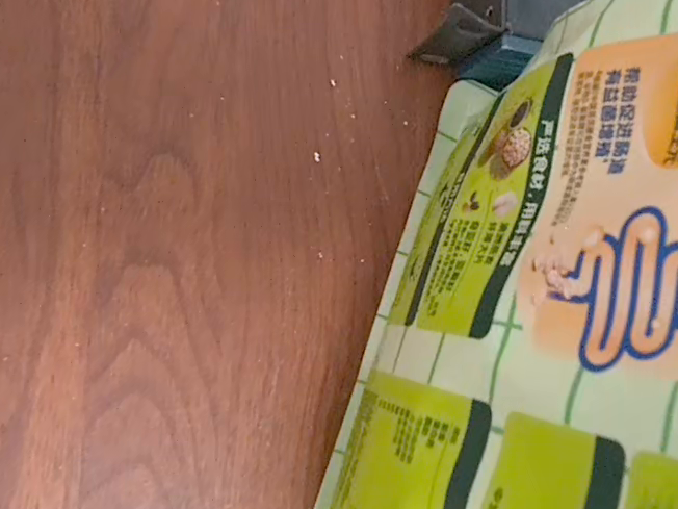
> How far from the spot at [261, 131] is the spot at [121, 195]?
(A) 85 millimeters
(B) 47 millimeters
B
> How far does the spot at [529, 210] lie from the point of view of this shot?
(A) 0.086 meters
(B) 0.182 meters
B
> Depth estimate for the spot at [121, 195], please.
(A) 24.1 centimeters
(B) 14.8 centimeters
A
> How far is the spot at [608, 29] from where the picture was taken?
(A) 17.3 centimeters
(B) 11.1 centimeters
A
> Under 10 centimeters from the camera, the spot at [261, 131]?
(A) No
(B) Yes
A
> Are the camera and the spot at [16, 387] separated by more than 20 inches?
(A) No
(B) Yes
A
